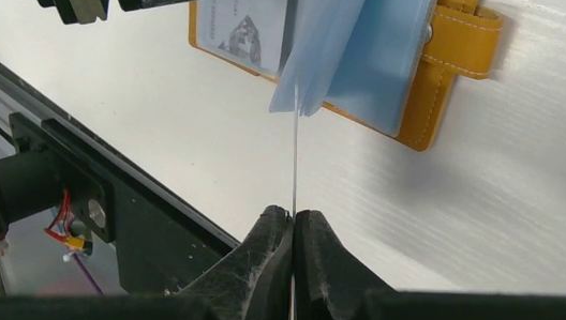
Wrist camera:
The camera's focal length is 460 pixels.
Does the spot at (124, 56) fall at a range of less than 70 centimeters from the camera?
yes
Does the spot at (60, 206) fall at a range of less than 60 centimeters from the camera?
yes
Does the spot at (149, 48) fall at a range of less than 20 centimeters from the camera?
no
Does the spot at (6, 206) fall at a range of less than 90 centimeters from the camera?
yes
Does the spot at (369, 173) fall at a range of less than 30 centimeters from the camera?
yes
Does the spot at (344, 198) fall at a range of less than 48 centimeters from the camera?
yes
